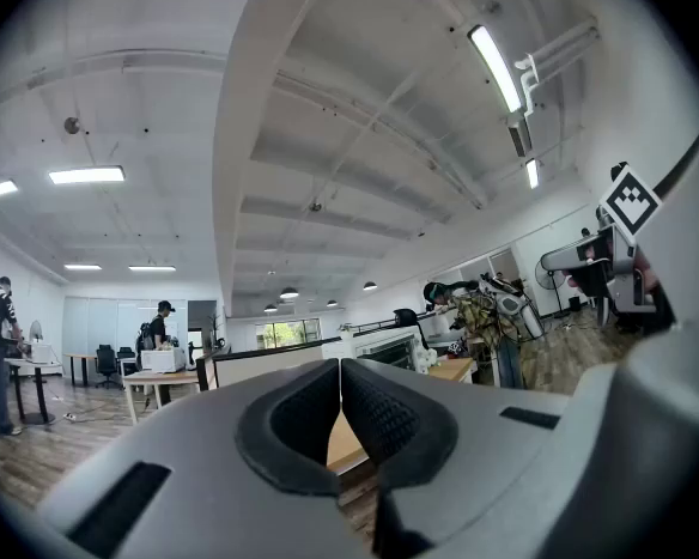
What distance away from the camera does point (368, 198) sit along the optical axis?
380.3cm

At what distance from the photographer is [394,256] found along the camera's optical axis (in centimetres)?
668.2

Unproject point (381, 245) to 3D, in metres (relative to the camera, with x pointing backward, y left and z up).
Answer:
(-6.209, -1.113, 1.168)

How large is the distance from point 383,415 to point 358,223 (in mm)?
4982

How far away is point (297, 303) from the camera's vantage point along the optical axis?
6.241m

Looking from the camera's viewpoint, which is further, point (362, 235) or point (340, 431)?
point (362, 235)

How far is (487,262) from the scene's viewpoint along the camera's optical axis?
15.019 ft

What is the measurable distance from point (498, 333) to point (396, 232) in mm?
4841

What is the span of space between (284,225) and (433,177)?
3.569 metres

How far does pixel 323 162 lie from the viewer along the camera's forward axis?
2.626 metres

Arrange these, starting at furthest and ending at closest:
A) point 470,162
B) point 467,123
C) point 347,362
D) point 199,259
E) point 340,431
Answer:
point 199,259 > point 470,162 > point 467,123 > point 340,431 > point 347,362

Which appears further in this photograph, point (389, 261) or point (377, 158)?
point (389, 261)

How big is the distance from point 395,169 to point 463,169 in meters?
1.441

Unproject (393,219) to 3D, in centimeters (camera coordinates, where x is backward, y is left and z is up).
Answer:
(-494.1, -125.8, 170.2)

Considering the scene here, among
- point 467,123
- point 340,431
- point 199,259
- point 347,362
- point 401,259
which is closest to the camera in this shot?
point 347,362

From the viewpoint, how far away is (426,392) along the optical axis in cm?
6.8

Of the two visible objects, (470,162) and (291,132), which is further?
(470,162)

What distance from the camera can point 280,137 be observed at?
2.008 metres

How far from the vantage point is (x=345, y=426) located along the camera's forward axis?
1.662ft

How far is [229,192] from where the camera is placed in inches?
43.29

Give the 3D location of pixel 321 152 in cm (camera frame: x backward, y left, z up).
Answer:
(-243.3, 42.1, 198.6)

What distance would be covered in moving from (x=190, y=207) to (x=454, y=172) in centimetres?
523.6

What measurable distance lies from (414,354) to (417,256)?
5.770 metres
